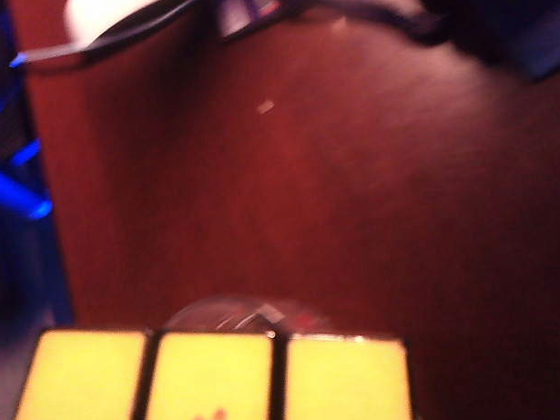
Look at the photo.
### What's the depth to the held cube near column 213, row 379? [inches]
2.6in

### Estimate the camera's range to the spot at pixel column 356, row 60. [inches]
10.9in

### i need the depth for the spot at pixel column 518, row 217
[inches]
9.1in

